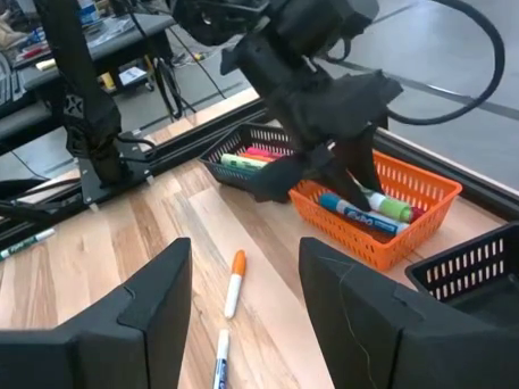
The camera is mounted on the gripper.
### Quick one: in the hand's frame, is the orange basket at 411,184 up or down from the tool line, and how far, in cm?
8.6cm down.

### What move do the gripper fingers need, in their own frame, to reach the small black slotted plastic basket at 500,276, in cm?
24.6cm right, 13.3cm down, 17.8cm forward.

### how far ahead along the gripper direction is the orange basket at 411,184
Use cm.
28.4cm.

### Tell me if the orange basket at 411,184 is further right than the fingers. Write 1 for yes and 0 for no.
1

